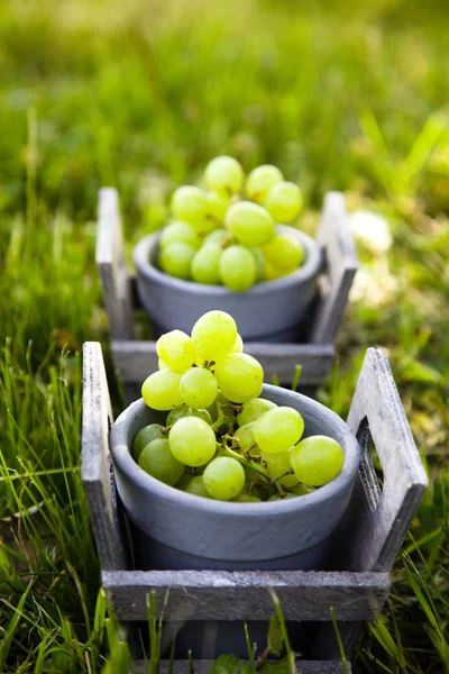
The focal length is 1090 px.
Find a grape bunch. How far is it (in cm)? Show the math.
Location: (225, 424)
Edges: (157, 352), (305, 493)
Apparent size = √((305 - 157)² + (493 - 352)²) = 204 px
Actual size ≈ 9.5 cm
Distance = focal length × actual size / apparent size = 1090 × 9.5 / 204 = 50.8 cm
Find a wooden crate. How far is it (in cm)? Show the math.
Location: (250, 589)
Edges: (99, 542), (409, 521)
Apparent size = √((409 - 99)² + (542 - 521)²) = 311 px
Actual size ≈ 14.1 cm
Distance = focal length × actual size / apparent size = 1090 × 14.1 / 311 = 49.4 cm
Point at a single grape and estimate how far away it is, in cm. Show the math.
Location: (317, 461)
Edges: (294, 471), (341, 449)
Apparent size = √((341 - 294)² + (471 - 449)²) = 52 px
Actual size ≈ 2.3 cm
Distance = focal length × actual size / apparent size = 1090 × 2.3 / 52 = 48.2 cm
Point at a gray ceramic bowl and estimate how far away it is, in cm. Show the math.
Location: (227, 521)
Edges: (126, 510), (348, 499)
Apparent size = √((348 - 126)² + (510 - 499)²) = 222 px
Actual size ≈ 9.9 cm
Distance = focal length × actual size / apparent size = 1090 × 9.9 / 222 = 48.6 cm
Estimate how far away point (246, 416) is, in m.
0.520
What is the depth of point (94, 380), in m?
0.505
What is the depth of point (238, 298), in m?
0.676
